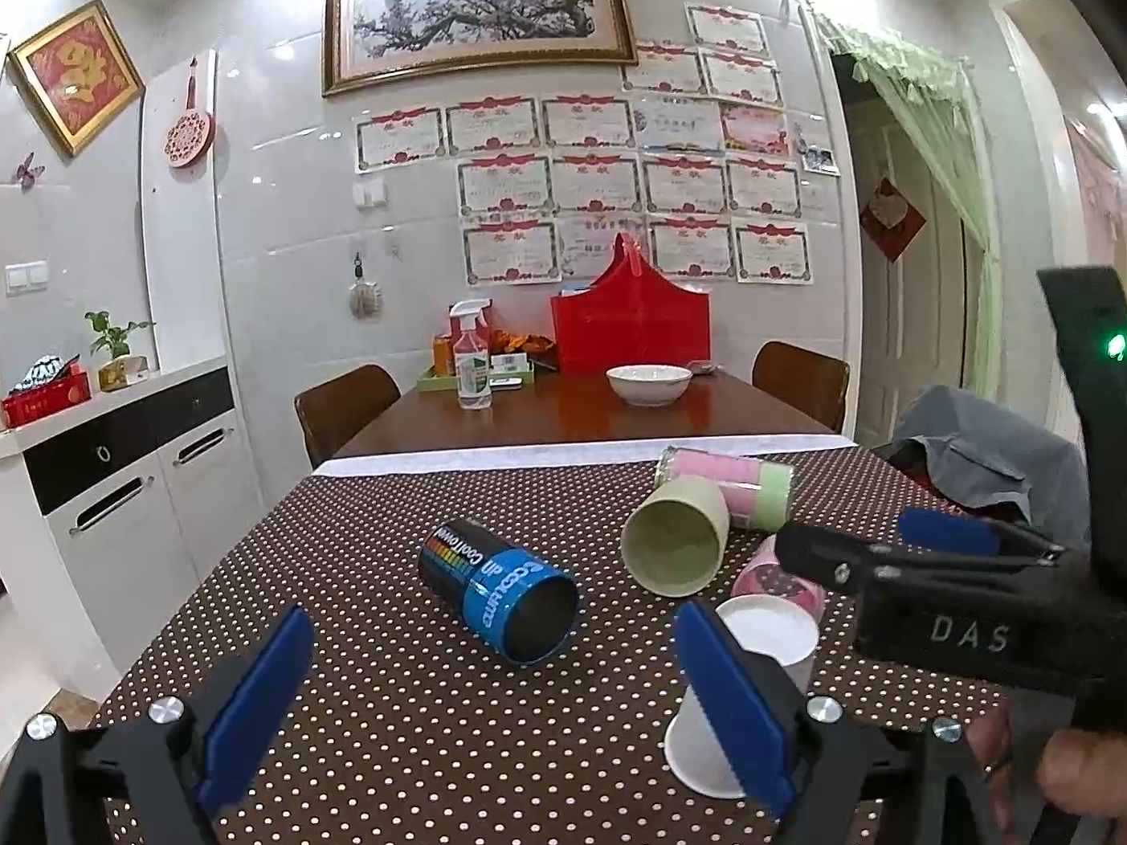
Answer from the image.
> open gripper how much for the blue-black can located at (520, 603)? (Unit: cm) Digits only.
6.2
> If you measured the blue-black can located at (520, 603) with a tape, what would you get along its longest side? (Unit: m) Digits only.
0.121
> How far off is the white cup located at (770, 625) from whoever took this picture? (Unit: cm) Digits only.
19.1
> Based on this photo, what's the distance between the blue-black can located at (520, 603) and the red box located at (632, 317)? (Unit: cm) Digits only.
104.9
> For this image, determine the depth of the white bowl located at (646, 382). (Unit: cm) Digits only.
85.4
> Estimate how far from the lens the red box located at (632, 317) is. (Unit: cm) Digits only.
117.8
